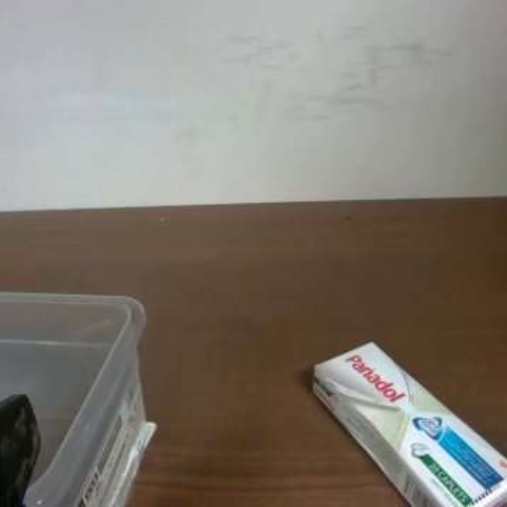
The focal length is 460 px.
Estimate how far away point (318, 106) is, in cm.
56.4
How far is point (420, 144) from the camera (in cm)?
58.7
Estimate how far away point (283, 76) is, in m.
0.547
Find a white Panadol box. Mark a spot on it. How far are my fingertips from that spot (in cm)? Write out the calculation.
Where the fingertips would meet: pixel (255, 419), depth: about 9.5 cm
White Panadol box: pixel (444, 466), depth: about 23.7 cm
Forward = object depth - fingertip depth = 23.7 - 9.5 = 14.2 cm
Right of the fingertips: about 9.8 cm
Down from the fingertips: about 7.7 cm
Total distance = sqrt(forward^2 + right^2 + down^2) = sqrt(14.2^2 + 9.8^2 + 7.7^2) = 18.9 cm
